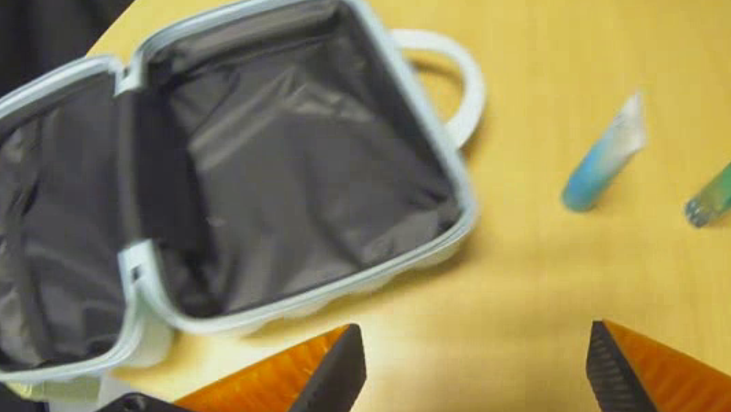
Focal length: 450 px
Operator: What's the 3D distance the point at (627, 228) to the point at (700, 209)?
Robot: About 73 millimetres.
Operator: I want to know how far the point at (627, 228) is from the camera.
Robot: The camera is 326 millimetres from the point at (627, 228).
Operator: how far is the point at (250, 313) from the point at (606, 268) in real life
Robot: 271 millimetres
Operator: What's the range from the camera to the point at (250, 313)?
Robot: Around 272 millimetres.
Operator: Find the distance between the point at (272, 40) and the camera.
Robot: Around 404 millimetres.
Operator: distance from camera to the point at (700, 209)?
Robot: 302 millimetres from the camera.
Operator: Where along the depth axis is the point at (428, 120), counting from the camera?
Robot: Estimated at 313 millimetres.
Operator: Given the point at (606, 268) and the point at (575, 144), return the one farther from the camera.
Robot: The point at (575, 144) is farther.
